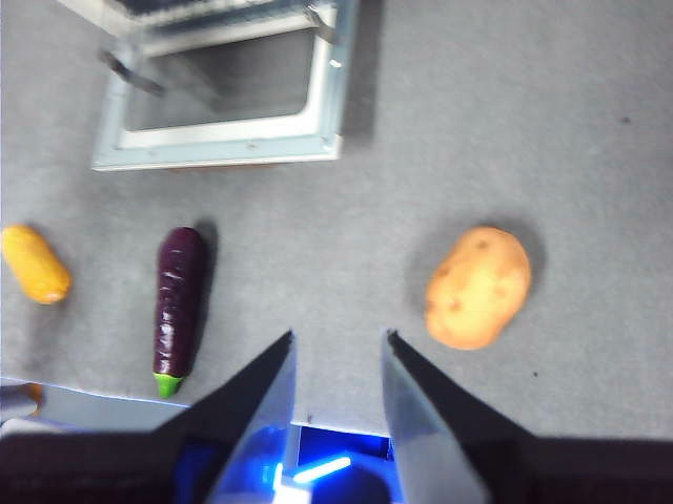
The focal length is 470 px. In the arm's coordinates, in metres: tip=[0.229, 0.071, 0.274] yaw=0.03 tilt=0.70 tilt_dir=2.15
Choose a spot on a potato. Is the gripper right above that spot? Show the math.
Potato: at (478, 287)
Spot straight below the gripper: (471, 350)
Offset right in the image: about 0.010 m
Offset up in the image: about 0.043 m
Image right, in the arm's axes = (cos(yaw), sin(yaw)) = (cos(0.03), sin(0.03)) = (1.000, 0.030)
Image up, in the arm's axes = (-sin(yaw), cos(yaw)) = (-0.030, 1.000)
Move = offset right * image right + offset up * image up = 0.010 * (1.000, 0.030) + 0.043 * (-0.030, 1.000) = (0.009, 0.043) m
New position = tip + move = (0.229, 0.071) + (0.009, 0.043) = (0.238, 0.114) m
Distance to move = sqrt(0.009^2 + 0.043^2) = 0.044 m
Lined up (within 0.02 m)? 0.044 >= 0.02, so no
